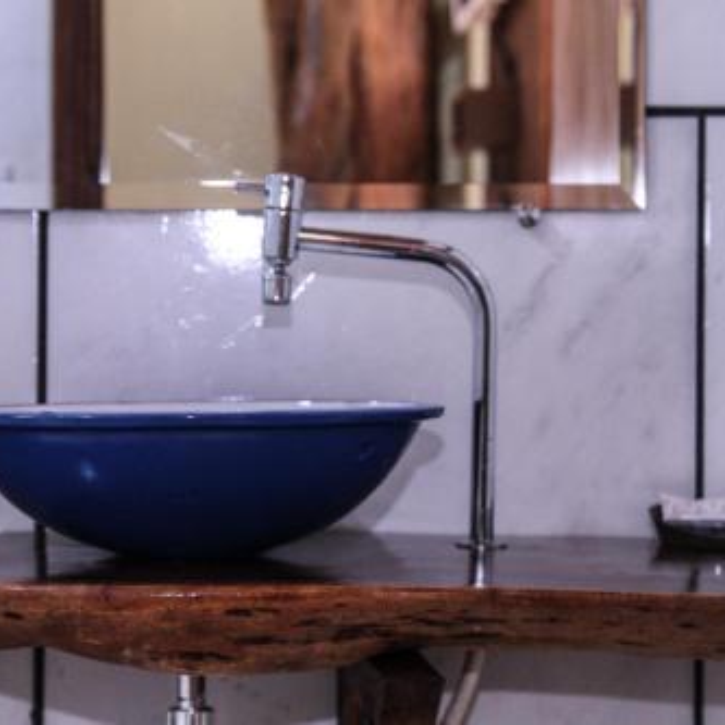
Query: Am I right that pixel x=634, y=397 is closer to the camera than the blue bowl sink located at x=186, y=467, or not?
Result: No.
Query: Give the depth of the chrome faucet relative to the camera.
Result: Roughly 1.65 meters.
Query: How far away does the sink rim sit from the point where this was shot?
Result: Roughly 1.51 meters.
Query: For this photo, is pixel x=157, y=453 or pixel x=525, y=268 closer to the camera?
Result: Pixel x=157, y=453.
